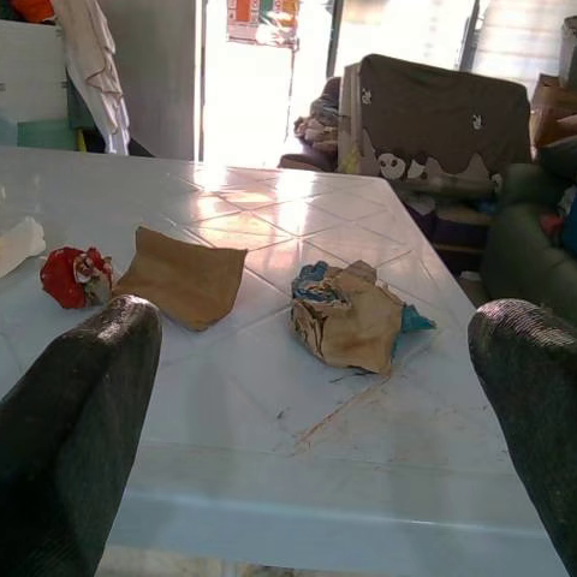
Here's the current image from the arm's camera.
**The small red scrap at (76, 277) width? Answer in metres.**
0.050 m

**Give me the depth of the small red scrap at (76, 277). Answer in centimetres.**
34.8 cm

